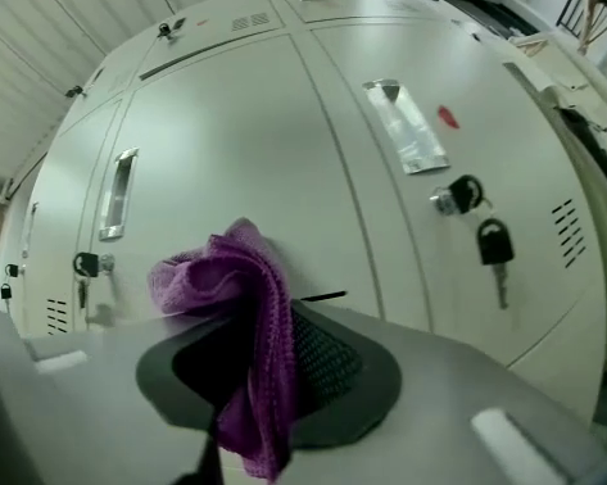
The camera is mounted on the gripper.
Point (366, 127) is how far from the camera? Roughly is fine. Estimated at 14 centimetres.
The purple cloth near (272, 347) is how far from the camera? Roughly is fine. Estimated at 10 centimetres.
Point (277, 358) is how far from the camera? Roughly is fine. Estimated at 10 centimetres.
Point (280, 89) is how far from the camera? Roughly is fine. Estimated at 16 centimetres.
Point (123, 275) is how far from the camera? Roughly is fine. Estimated at 13 centimetres.
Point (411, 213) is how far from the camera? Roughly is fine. Estimated at 13 centimetres.
